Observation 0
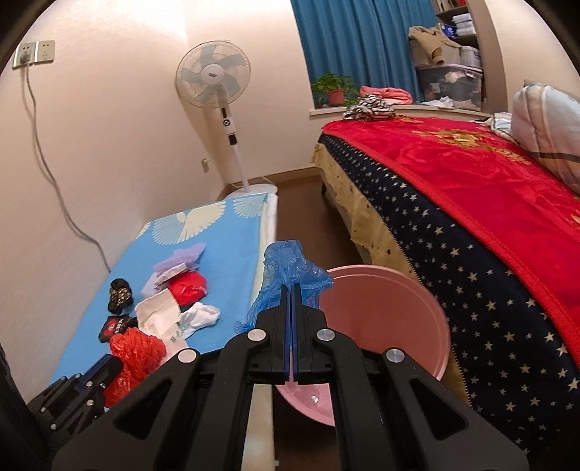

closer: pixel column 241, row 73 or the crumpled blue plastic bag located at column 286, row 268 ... the crumpled blue plastic bag located at column 286, row 268
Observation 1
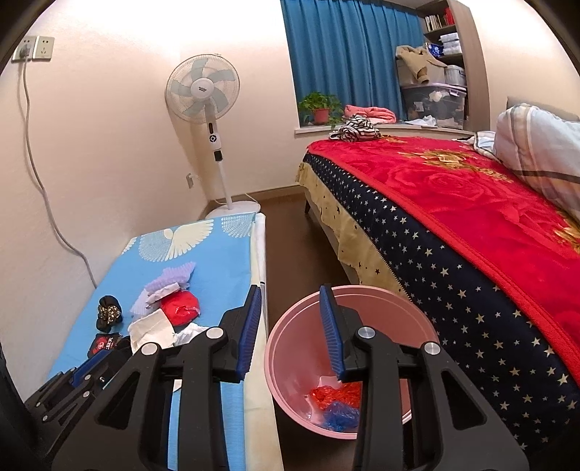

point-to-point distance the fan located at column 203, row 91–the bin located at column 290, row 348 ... 125 cm
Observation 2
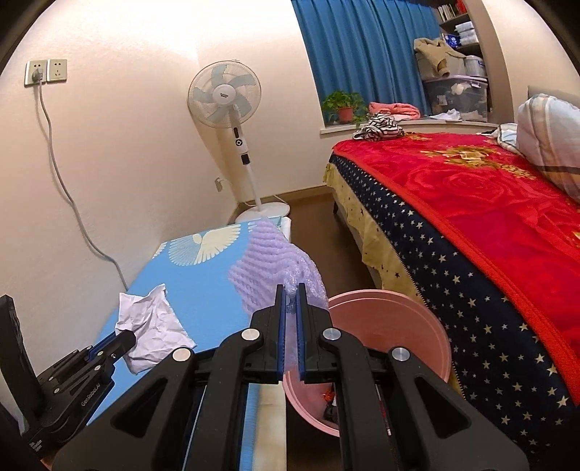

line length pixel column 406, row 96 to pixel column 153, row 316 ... 261 cm
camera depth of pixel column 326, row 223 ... 135 cm
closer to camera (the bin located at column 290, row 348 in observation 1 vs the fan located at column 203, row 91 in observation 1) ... the bin
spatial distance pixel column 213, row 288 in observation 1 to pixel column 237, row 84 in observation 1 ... 119 cm
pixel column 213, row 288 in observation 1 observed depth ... 40 cm
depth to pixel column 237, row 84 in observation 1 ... 104 cm
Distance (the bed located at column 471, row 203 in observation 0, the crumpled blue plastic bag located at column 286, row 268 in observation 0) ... 26 cm
